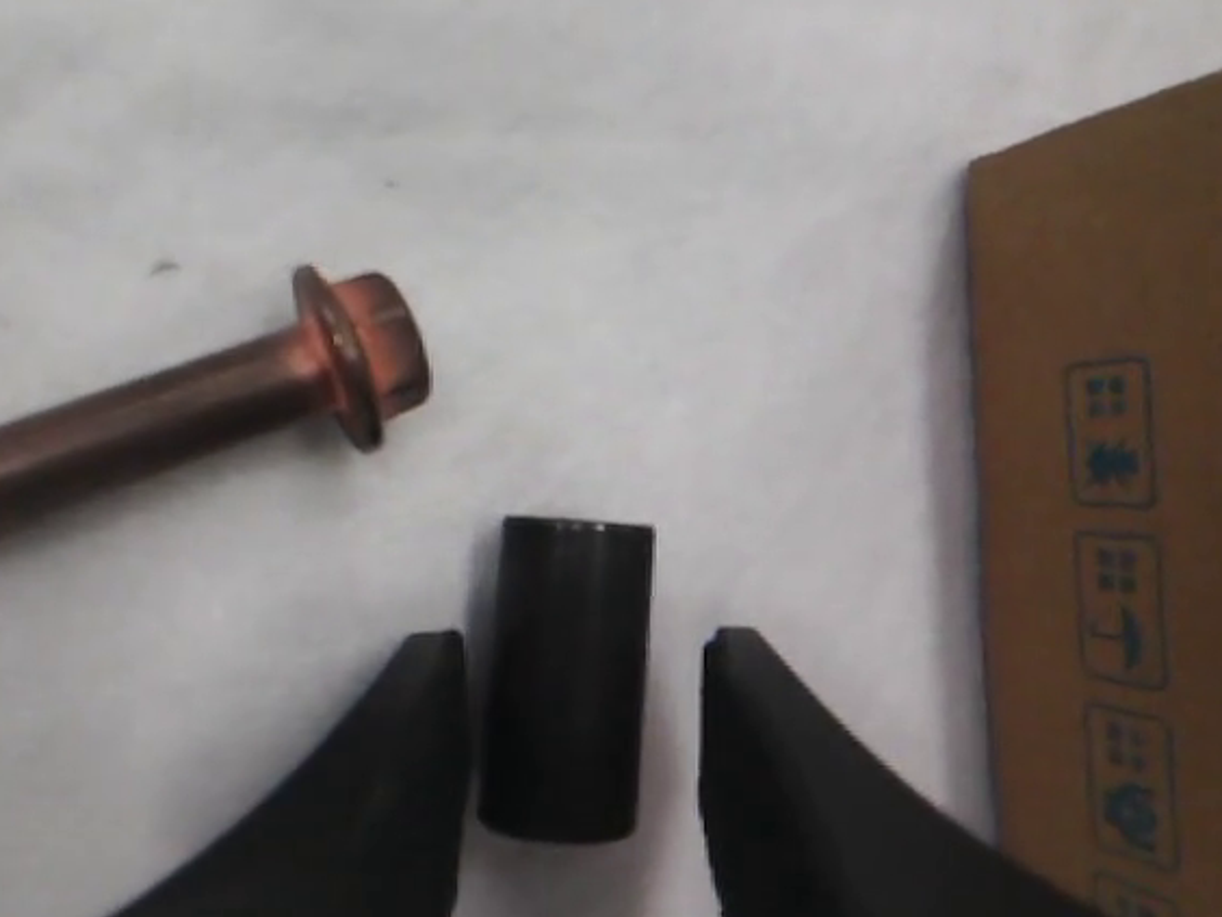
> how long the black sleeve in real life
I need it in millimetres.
35mm
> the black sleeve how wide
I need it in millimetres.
18mm
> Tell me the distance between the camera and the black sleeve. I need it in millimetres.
118mm
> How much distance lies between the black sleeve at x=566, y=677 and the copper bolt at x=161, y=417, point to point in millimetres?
50mm
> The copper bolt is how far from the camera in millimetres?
107mm
